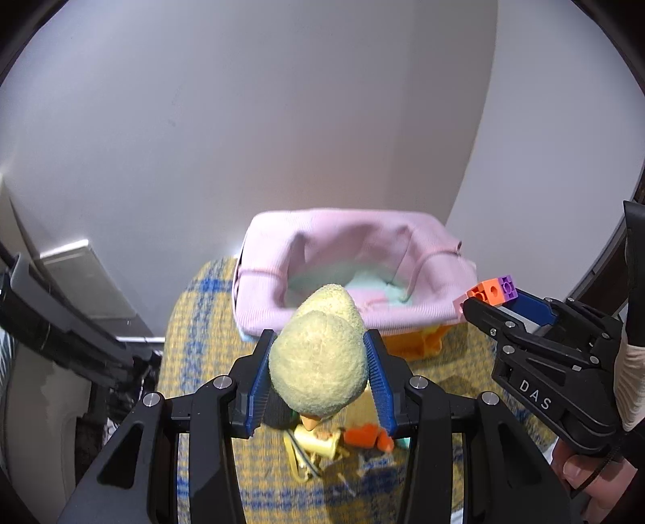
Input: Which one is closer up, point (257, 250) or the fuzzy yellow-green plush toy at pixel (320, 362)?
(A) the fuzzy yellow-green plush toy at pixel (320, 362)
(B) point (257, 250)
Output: (A)
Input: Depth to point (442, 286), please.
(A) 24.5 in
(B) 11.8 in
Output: (B)
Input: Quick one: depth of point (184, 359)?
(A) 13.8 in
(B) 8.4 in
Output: (A)
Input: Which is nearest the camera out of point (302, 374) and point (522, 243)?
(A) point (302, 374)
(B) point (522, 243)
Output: (A)
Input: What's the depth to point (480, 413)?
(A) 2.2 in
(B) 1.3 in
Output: (A)
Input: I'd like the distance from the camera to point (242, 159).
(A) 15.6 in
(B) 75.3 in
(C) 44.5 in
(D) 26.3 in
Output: (A)
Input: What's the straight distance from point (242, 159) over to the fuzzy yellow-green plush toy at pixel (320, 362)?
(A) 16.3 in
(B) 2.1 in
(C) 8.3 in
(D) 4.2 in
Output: (A)
